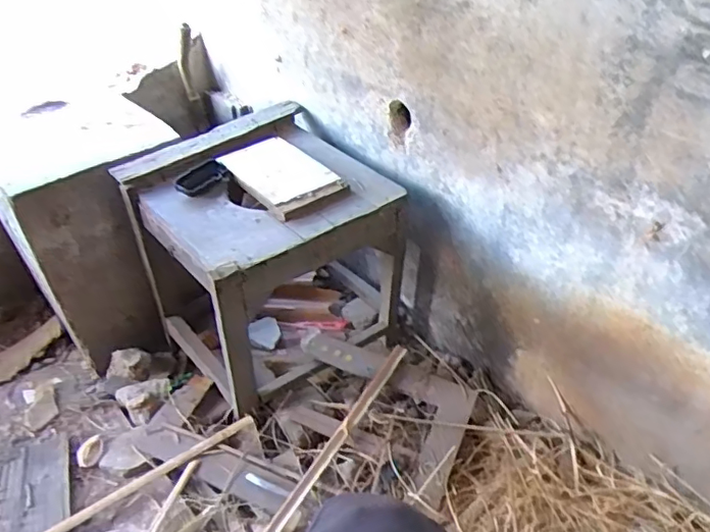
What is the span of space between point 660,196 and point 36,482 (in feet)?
3.855

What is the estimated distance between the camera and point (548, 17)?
817mm

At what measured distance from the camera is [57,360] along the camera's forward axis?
1326 mm

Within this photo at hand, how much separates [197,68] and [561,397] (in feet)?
4.122

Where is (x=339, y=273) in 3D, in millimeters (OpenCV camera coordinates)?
(-41, 20, 1516)

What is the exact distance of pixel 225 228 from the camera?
1045mm

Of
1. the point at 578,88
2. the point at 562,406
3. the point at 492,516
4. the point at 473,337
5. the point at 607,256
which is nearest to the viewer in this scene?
the point at 578,88

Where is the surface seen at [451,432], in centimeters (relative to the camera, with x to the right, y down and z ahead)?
(18.9, 32.7, 114.2)

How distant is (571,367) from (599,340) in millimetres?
112

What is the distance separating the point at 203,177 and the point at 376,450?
635 millimetres

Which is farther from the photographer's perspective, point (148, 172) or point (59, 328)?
point (59, 328)

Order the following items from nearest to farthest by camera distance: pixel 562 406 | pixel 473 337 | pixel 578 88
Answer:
pixel 578 88, pixel 562 406, pixel 473 337

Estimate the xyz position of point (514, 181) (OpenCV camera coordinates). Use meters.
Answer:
(0.270, -0.142, 0.983)

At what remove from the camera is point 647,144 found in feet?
2.565

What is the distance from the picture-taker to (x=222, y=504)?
104.9cm

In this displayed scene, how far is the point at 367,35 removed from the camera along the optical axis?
1.116m

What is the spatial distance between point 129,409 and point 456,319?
723mm

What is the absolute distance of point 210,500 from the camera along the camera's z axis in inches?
41.90

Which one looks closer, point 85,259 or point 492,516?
point 492,516

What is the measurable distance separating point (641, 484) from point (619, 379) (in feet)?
0.604

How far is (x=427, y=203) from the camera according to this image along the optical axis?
115.8 centimetres

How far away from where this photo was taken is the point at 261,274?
987 mm

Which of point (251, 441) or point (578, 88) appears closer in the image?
point (578, 88)
